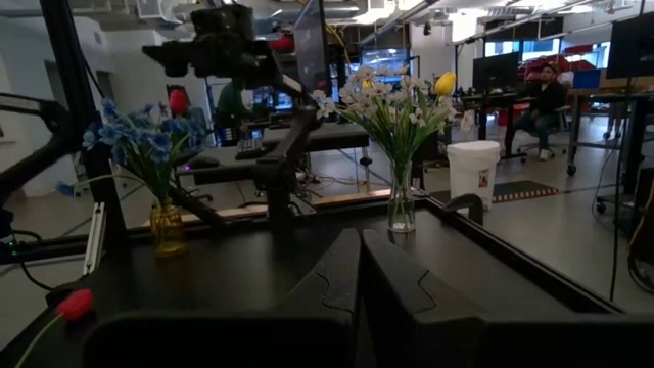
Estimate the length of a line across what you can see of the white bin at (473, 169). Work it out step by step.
Real size ≈ 37.7 cm
Opposite edges: (450, 175), (495, 175)
Size in pixels = 495 - 450 = 45 px
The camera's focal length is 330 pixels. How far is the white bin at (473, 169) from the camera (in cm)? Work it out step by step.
Distance from the camera = focal length × real size / size in pixels = 330 × 37.7 / 45 = 276.5 cm
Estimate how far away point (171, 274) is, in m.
0.579
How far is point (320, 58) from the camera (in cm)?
124.3
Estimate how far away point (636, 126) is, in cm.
264.4
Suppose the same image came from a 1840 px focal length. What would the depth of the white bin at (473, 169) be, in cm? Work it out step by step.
Distance from the camera = focal length × real size / size in pixels = 1840 × 37.7 / 45 = 1541.5 cm
